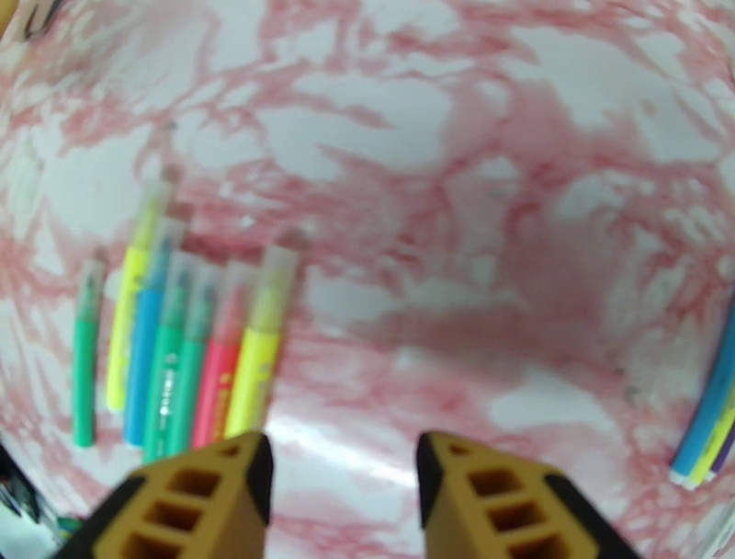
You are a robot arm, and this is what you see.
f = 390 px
Q1. Measure the pens near <184, 359> to point <481, 390>, straight line.
A1. Just about 13.2 cm.

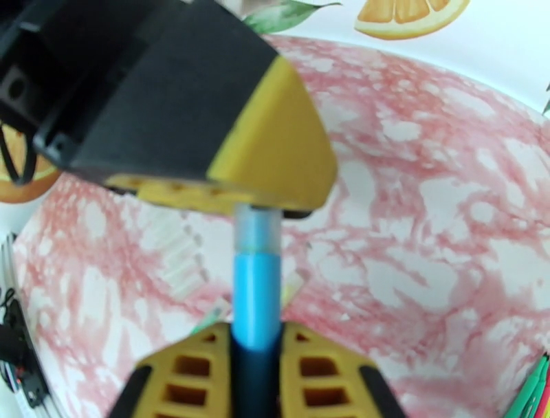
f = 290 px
Q2. Measure point <314, 364> to the blue pen near <256, 295>, straight line.
A2. Just about 2.7 cm.

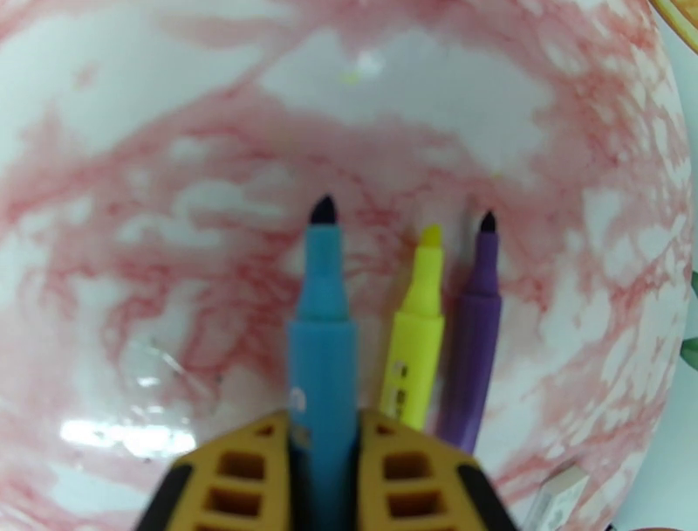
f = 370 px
Q3. Measure the table near <131, 263> to the yellow pen near <420, 297>, straight line.
A3. Just about 8.2 cm.

